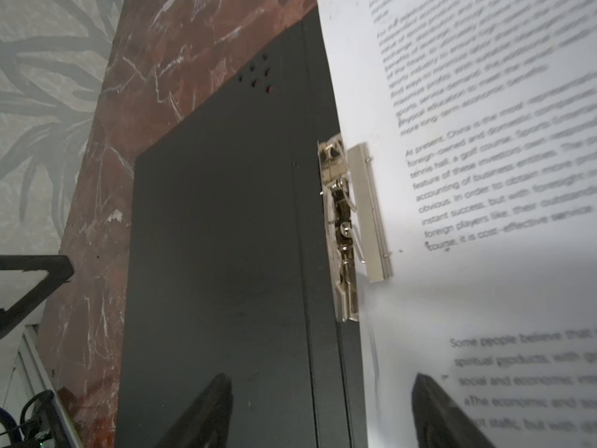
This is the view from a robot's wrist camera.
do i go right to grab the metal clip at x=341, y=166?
Yes
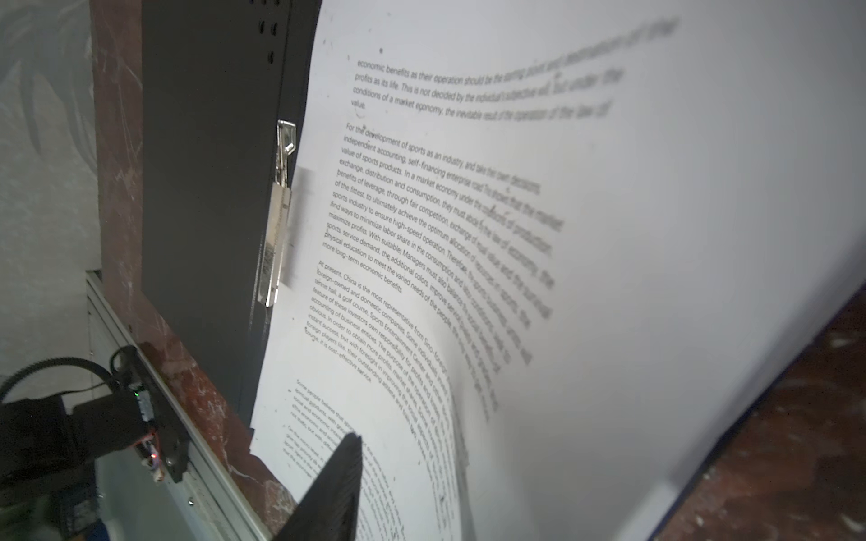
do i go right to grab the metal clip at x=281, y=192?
No
